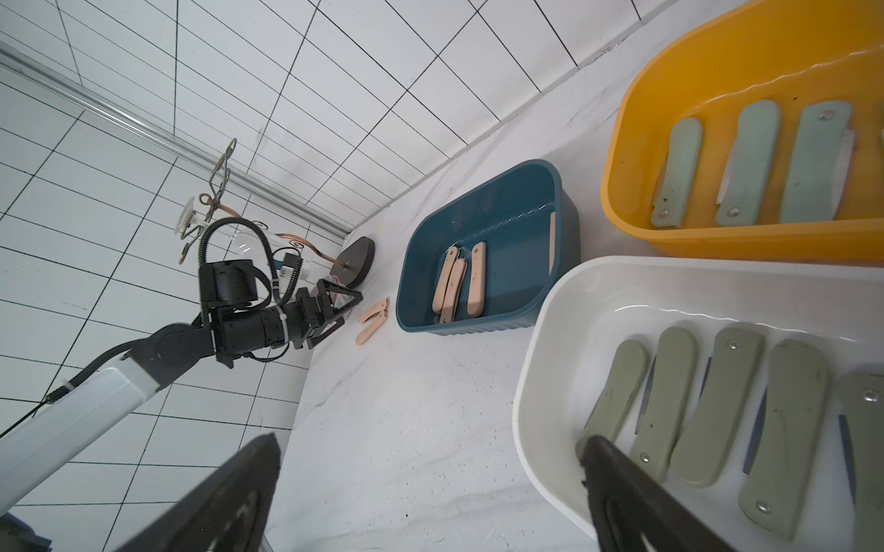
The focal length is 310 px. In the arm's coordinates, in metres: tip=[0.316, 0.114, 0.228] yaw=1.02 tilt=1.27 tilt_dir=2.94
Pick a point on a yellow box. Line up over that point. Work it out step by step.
Yellow box: at (793, 52)
Spot straight below the gripper: (663, 493)
Offset right in the picture ≈ 0.187 m
Offset up in the picture ≈ 0.235 m
Picture right, in the arm's axes = (cos(yaw), sin(yaw)) = (cos(1.02), sin(1.02)) = (0.523, 0.852)
Picture up, in the arm's axes = (-sin(yaw), cos(yaw)) = (-0.852, 0.523)
Move = offset right × picture right + offset up × picture up = 0.187 × (0.523, 0.852) + 0.235 × (-0.852, 0.523) = (-0.102, 0.282) m
Target = tip + move = (0.316, 0.114) + (-0.102, 0.282) = (0.214, 0.396) m
Distance to move = √((-0.102)² + 0.282²) = 0.300 m
Lined up before moving (within 0.02 m)? 0.300 ≥ 0.02, so no
